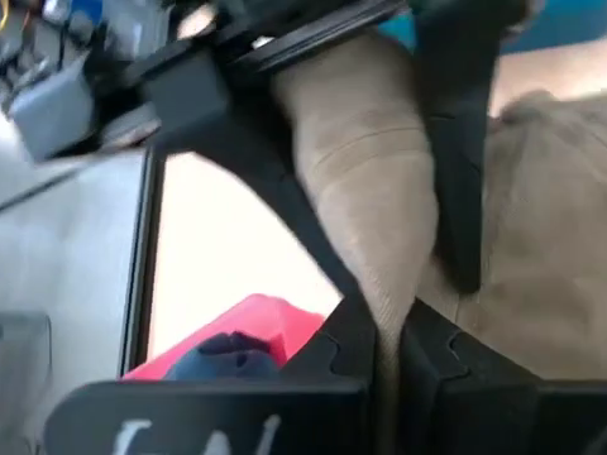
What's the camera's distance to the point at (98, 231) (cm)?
The depth is 236.4 cm.
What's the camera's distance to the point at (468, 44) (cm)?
The depth is 9.7 cm.
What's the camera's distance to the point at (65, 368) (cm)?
The depth is 219.1 cm.
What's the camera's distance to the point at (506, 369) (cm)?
The depth is 5.9 cm.
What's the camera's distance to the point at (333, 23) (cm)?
The depth is 10.8 cm.
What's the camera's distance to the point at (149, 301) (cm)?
The depth is 47.5 cm.
